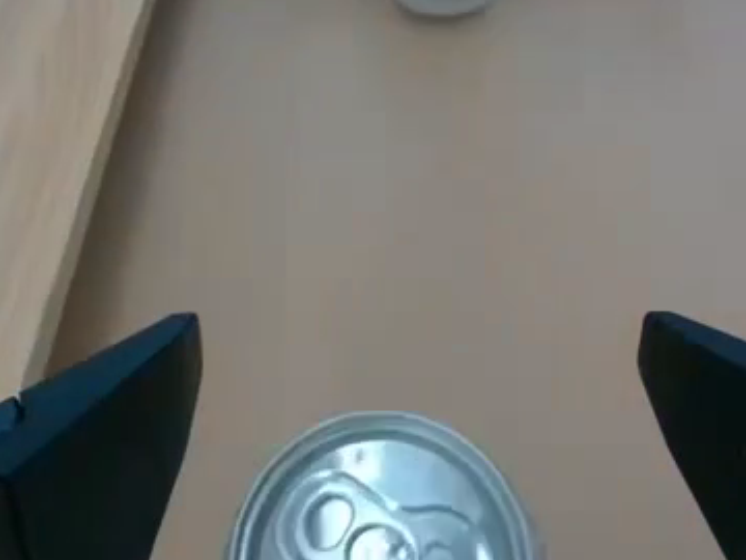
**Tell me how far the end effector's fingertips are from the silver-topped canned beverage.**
roughly 45 mm

